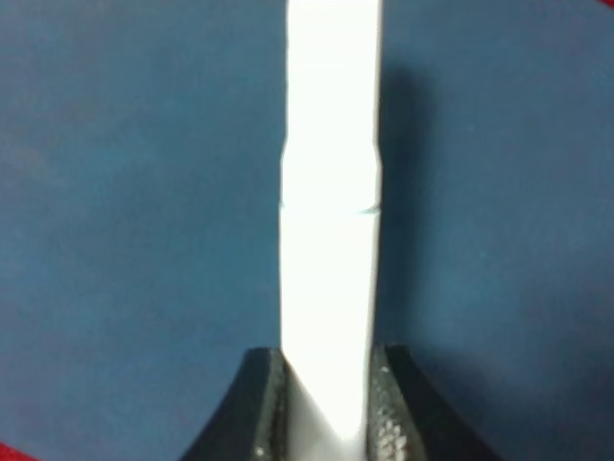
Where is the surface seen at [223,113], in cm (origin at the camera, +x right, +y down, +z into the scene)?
(-1.8, -2.6, 14.7)

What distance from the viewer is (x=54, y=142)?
0.150 meters

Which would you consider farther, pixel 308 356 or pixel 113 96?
pixel 113 96

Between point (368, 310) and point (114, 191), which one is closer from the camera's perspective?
point (368, 310)

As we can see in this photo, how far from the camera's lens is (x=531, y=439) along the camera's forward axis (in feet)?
0.540

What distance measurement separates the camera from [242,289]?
0.157 meters

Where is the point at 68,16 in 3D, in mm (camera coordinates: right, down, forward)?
(-50, -45, 143)

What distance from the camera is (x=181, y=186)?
0.151 meters

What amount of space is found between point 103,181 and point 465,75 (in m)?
0.083

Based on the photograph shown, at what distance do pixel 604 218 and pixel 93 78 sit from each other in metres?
0.116

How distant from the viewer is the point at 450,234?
6.02 inches

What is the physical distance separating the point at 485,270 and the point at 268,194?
52mm

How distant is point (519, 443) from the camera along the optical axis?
0.165 metres

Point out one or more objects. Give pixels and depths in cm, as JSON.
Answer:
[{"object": "pen", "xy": [331, 234], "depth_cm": 10.7}]

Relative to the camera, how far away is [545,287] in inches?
6.12

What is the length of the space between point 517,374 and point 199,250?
0.263 ft

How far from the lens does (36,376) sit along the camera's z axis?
0.165 meters
